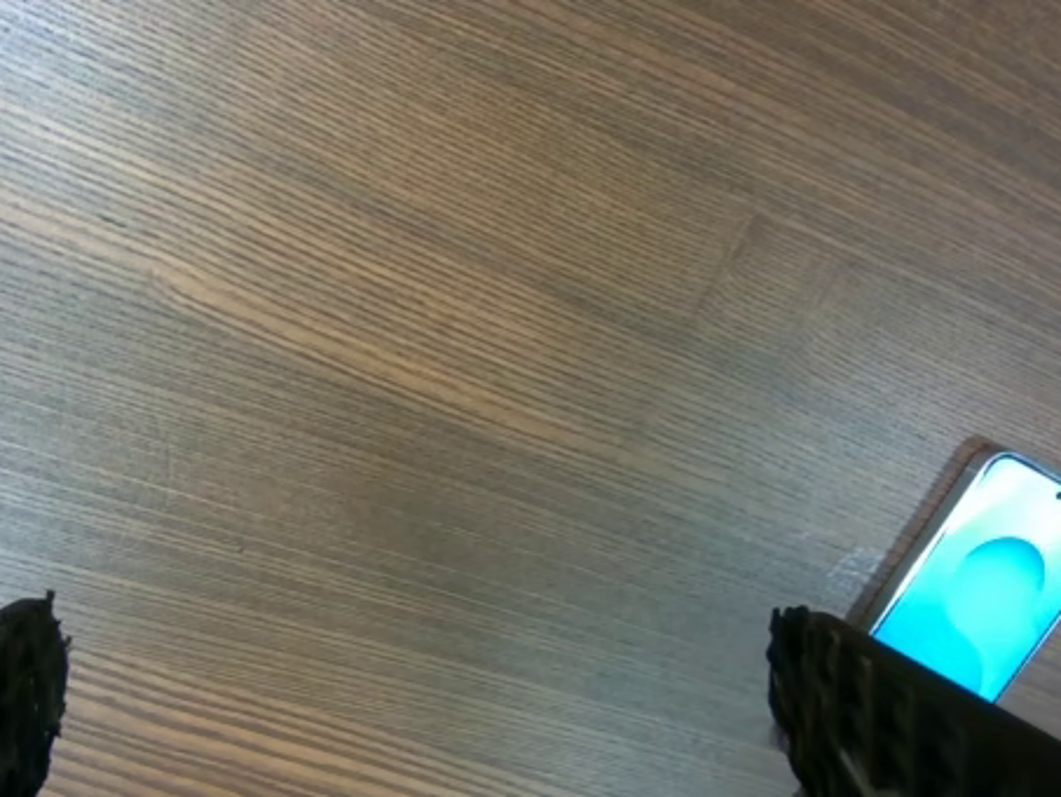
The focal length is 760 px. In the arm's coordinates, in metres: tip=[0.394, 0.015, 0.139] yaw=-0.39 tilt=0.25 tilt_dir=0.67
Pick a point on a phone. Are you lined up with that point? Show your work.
Phone: at (1022, 535)
Where the gripper would land: (370, 371)
Offset right in the image ≈ 0.241 m
Offset up in the image ≈ -0.066 m
Image right, in the arm's axes = (cos(yaw), sin(yaw)) = (cos(-0.39), sin(-0.39)) = (0.925, -0.380)
Image up, in the arm's axes = (-sin(yaw), cos(yaw)) = (0.380, 0.925)
Move = offset right * image right + offset up * image up = 0.241 * (0.925, -0.380) + (-0.066) * (0.380, 0.925) = (0.198, -0.153) m
New position = tip + move = (0.394, 0.015) + (0.198, -0.153) = (0.592, -0.138) m
Distance to move = sqrt(0.198^2 + (-0.153)^2) = 0.250 m
Lined up (within 0.02 m)? 0.250 >= 0.02, so no
